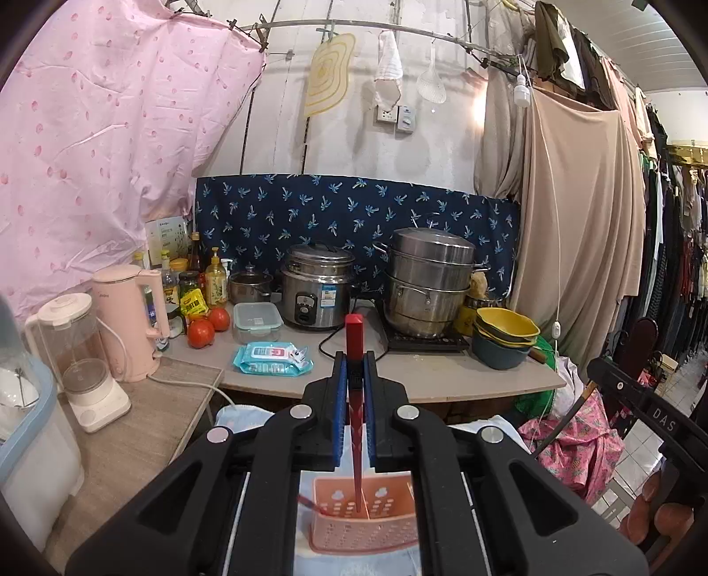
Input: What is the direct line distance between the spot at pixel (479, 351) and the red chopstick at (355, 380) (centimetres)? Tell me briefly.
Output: distance from the spot at pixel (479, 351) to the red chopstick at (355, 380) is roughly 82.8 cm
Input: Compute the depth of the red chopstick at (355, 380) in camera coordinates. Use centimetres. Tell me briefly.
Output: Seen from the camera, the red chopstick at (355, 380) lies at a depth of 11.7 cm.
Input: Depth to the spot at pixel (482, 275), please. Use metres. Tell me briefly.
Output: In camera coordinates, the spot at pixel (482, 275) has a depth of 0.939 m.
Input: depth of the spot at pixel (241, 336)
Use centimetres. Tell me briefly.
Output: The distance between the lens and the spot at pixel (241, 336) is 72.7 cm.
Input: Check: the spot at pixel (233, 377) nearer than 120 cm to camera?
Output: Yes
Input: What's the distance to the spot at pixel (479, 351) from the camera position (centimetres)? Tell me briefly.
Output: Along the camera's viewing axis, the spot at pixel (479, 351) is 81.6 cm out.
